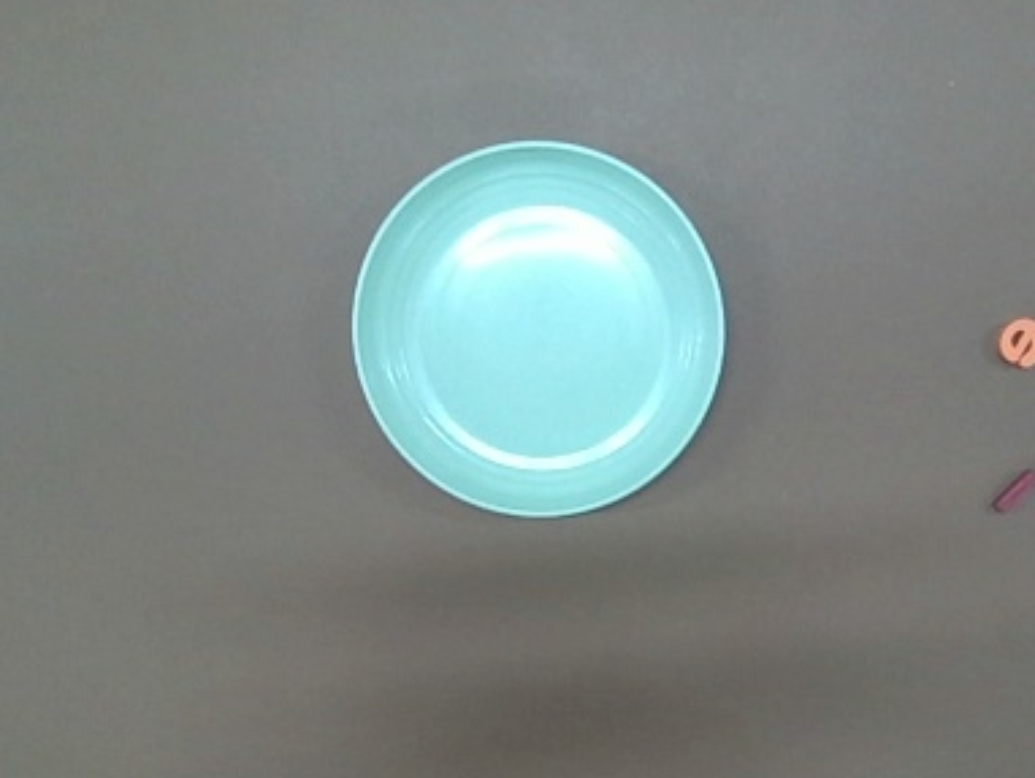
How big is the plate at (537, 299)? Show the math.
Physical span ≈ 19.8 cm
Opposite edges: (407, 197), (671, 461)
Apparent span = √((671 − 407)² + (461 − 197)²) = 373 px
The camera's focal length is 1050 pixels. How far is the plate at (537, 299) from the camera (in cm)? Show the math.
Depth = focal length × physical span ÷ apparent span = 1050 × 19.8 ÷ 373 = 55.7 cm
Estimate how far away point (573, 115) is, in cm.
55.9
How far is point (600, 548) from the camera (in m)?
0.603
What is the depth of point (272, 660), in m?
0.614
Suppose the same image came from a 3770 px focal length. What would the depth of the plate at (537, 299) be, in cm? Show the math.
Depth = focal length × physical span ÷ apparent span = 3770 × 19.8 ÷ 373 = 200.1 cm
